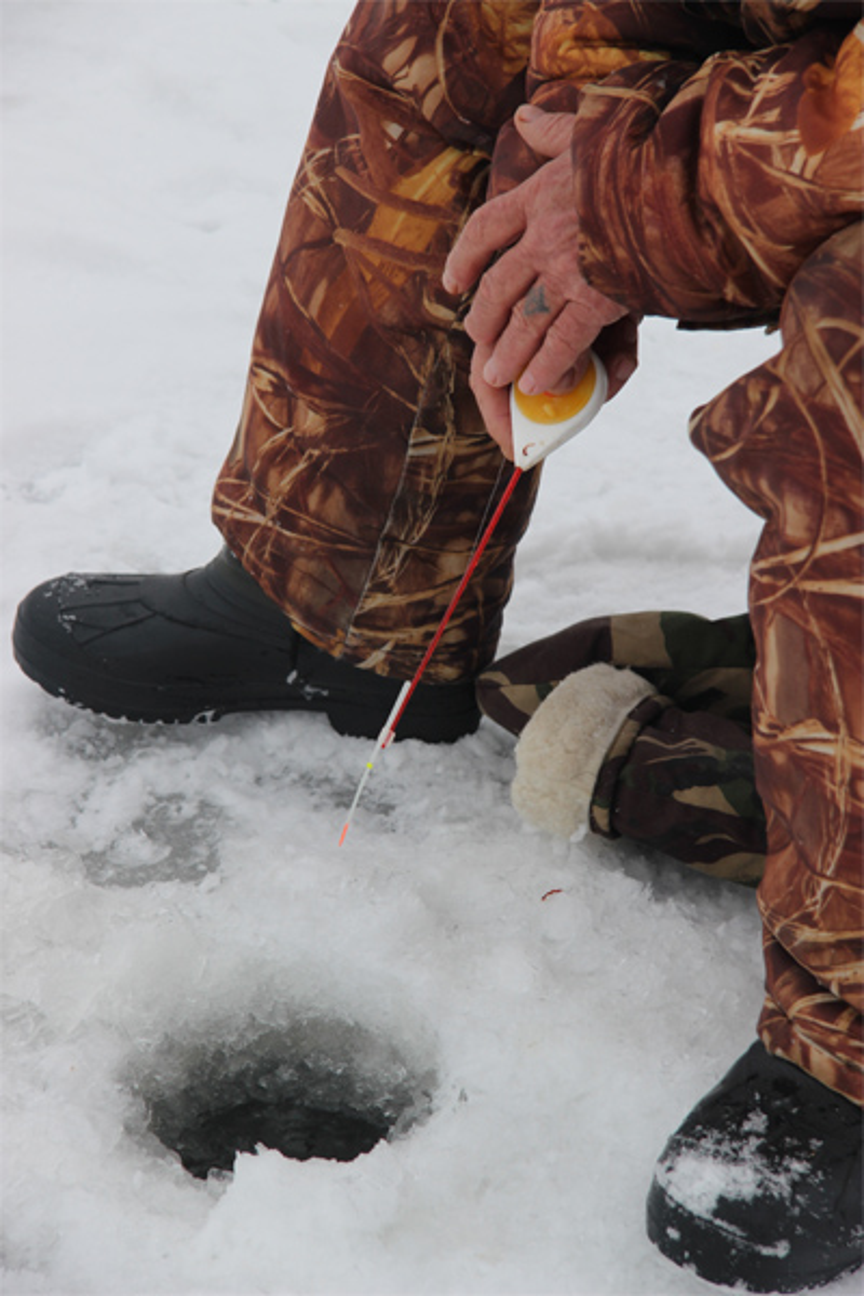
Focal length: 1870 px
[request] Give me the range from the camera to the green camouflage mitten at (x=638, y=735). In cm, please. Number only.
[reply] 117.1
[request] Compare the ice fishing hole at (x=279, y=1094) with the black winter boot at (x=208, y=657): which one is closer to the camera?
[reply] ice fishing hole
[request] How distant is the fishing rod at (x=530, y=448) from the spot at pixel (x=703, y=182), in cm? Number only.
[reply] 20.0
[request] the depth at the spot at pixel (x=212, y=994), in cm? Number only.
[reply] 109.7
